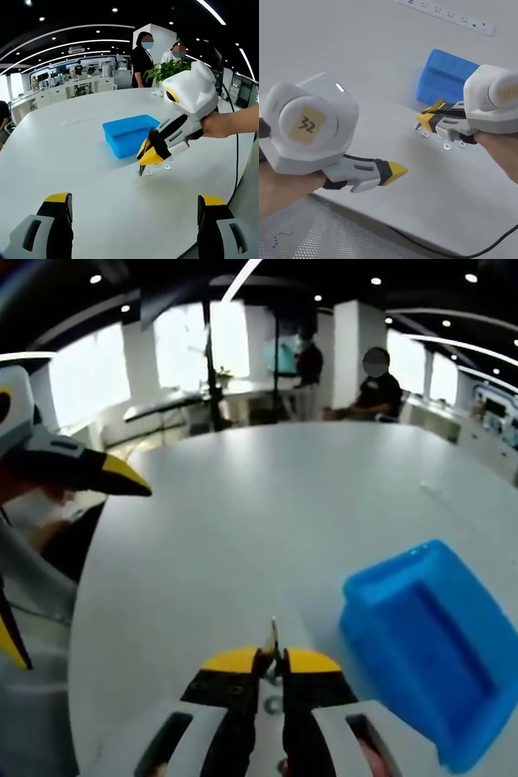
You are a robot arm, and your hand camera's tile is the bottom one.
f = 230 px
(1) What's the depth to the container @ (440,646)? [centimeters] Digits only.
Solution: 13.1
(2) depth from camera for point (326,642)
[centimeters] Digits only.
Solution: 15.9
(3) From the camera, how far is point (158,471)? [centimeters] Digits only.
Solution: 44.4
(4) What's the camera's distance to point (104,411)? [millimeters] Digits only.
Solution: 2872
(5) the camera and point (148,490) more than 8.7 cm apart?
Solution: yes
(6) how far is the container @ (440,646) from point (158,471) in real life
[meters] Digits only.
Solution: 0.532
